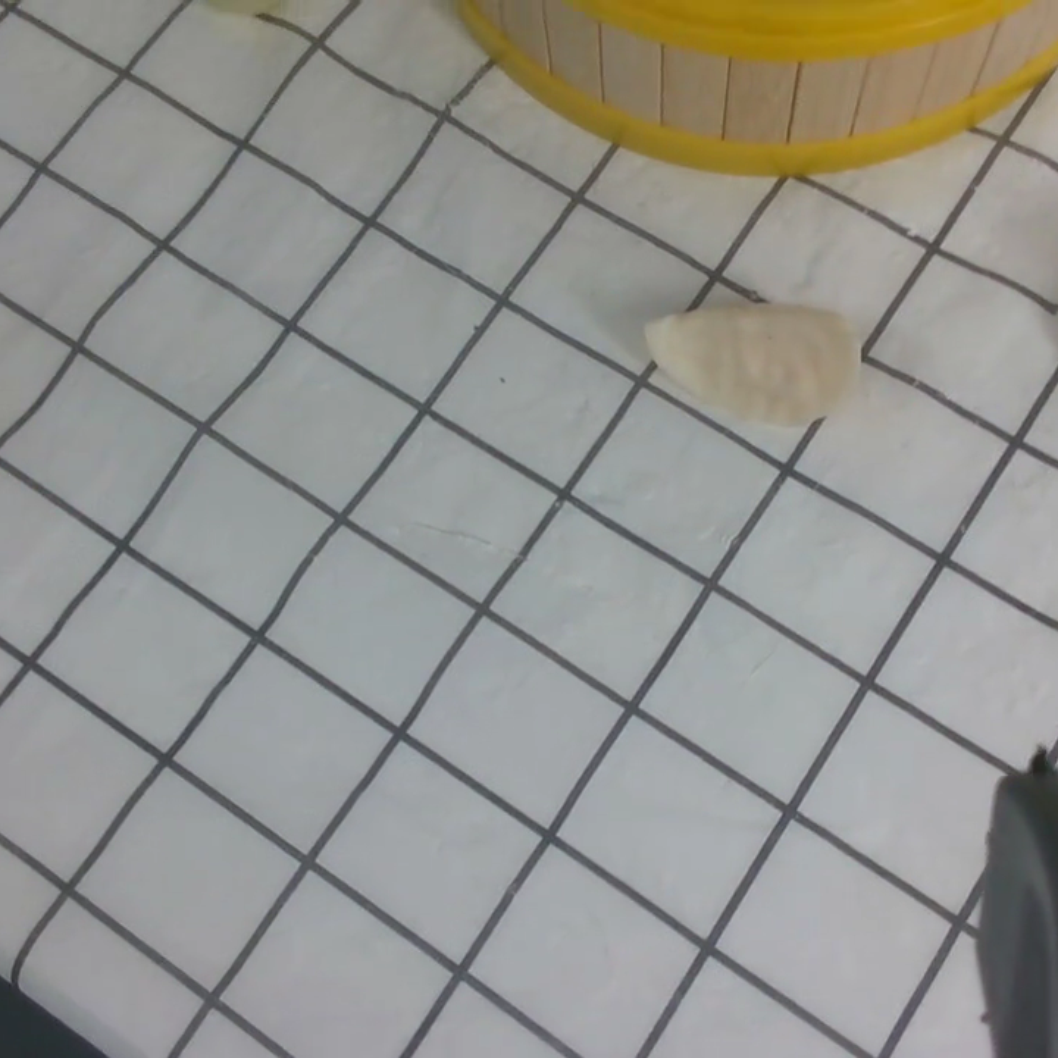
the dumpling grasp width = 3.2 cm
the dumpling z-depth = 35.8 cm
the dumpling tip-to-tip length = 5.7 cm
